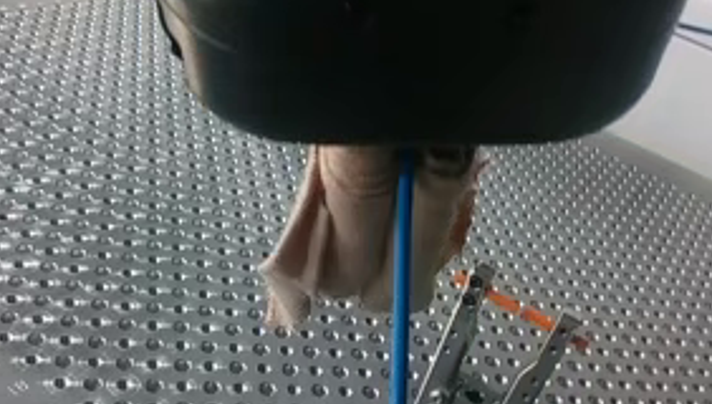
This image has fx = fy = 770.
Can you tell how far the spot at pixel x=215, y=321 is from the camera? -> 42.1 cm
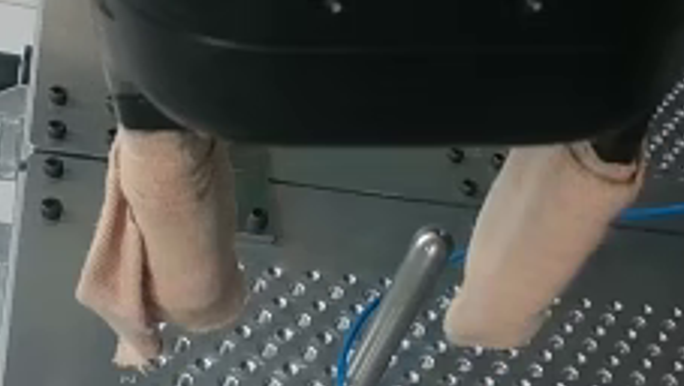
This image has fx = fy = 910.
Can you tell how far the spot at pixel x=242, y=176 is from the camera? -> 49.4 cm
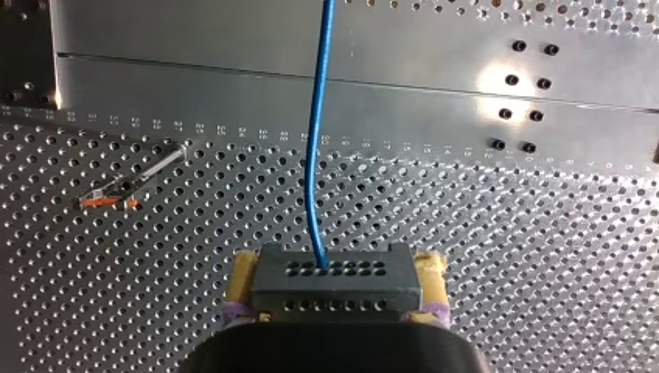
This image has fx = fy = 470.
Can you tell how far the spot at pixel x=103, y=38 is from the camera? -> 42.0 cm
